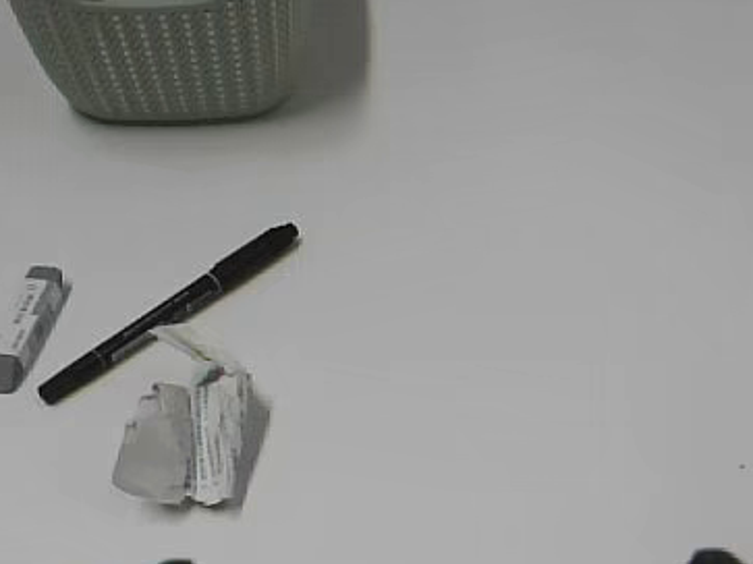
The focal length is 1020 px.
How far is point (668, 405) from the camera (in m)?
0.425
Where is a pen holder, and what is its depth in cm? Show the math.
Pixel: (162, 44)
Edges: (30, 43), (303, 43)
Size in the image = 303 - 30 = 273 px
Real size ≈ 12.9 cm
Distance = focal length · real size / size in the image = 1020 · 12.9 / 273 = 48.2 cm
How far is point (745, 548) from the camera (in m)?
0.384
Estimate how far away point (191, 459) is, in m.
0.384
